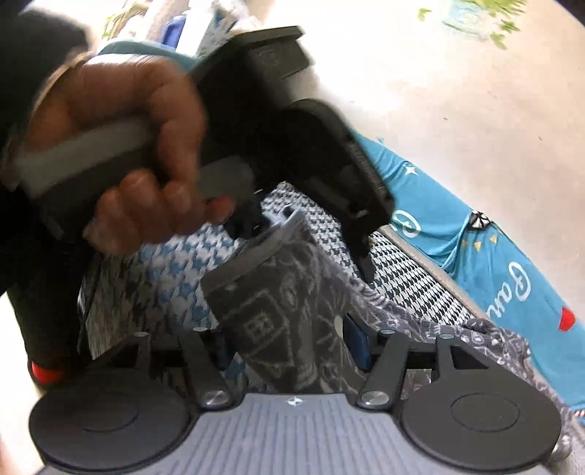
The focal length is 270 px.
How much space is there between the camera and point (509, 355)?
0.239 metres

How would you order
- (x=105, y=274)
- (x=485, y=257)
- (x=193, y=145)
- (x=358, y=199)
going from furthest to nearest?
(x=485, y=257)
(x=105, y=274)
(x=358, y=199)
(x=193, y=145)

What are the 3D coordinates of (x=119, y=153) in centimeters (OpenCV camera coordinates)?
(-7.4, -4.2, 9.2)

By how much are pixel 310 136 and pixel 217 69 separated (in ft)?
0.201

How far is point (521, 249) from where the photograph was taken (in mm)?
492

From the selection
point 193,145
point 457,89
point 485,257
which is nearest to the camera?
point 193,145

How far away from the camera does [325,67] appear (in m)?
0.794

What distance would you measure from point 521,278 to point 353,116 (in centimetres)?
65.3

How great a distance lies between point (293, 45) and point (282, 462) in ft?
0.637

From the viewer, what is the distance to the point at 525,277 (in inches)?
16.69

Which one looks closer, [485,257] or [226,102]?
[226,102]

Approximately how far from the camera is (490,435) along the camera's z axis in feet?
0.115

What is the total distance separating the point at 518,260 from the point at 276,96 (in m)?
0.595

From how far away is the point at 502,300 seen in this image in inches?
17.50

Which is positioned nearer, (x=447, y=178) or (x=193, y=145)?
(x=193, y=145)

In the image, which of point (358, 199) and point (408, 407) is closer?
point (408, 407)

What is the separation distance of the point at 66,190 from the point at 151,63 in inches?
2.75

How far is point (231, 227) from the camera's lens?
21.7 centimetres

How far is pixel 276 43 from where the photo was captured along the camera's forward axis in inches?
4.72

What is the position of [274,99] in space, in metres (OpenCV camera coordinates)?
(-0.010, -0.078, 0.124)

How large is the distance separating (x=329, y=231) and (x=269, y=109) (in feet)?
1.057

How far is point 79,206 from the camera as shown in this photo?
0.272 ft

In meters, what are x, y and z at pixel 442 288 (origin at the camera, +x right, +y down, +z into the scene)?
(0.294, 0.070, 0.480)
